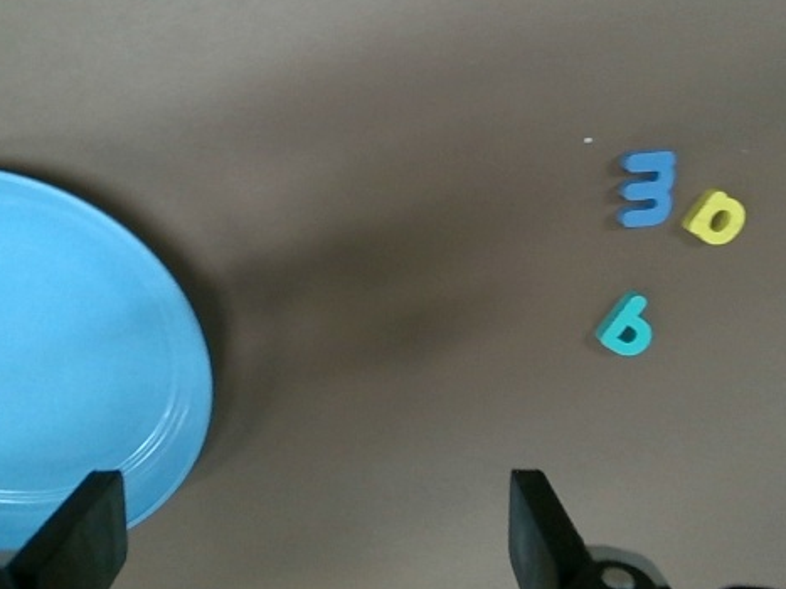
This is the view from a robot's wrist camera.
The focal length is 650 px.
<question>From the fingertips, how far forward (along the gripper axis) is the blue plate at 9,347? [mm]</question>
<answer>138mm</answer>
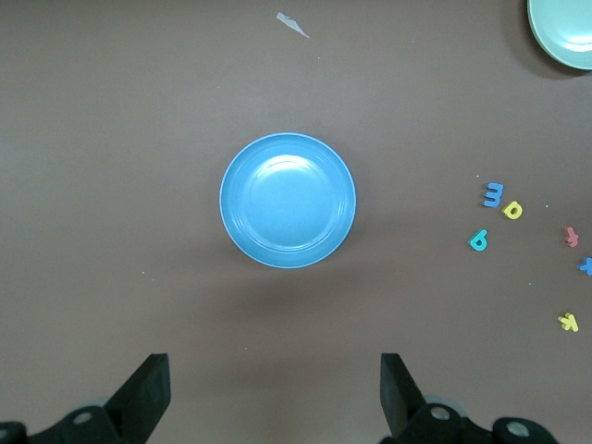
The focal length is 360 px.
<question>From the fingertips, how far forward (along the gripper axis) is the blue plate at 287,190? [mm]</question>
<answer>380mm</answer>
